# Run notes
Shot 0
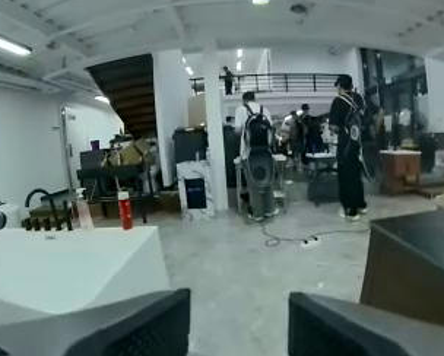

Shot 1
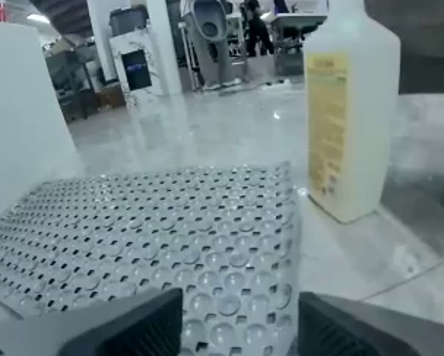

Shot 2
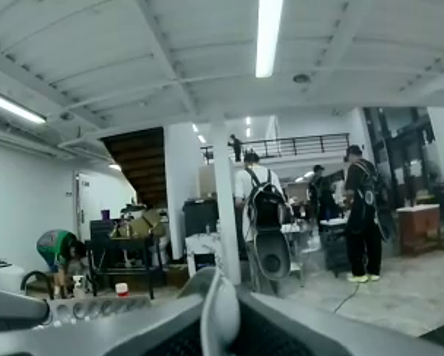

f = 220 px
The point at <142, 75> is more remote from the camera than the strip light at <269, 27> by 1.02 meters.
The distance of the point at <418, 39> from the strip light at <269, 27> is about 2.12 meters.
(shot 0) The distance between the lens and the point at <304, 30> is 2.98 meters.
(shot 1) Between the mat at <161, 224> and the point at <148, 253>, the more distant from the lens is the mat at <161, 224>.
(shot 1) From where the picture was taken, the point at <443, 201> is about 0.23 meters away.
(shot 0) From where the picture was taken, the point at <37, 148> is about 3.80 meters away.
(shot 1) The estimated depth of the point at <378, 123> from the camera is 0.19 meters.
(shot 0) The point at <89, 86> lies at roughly 4.36 meters from the camera.
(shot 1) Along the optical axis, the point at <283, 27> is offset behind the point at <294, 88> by 1.02 meters.
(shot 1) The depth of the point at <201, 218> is 0.31 meters.
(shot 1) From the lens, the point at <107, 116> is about 2.02 meters away.
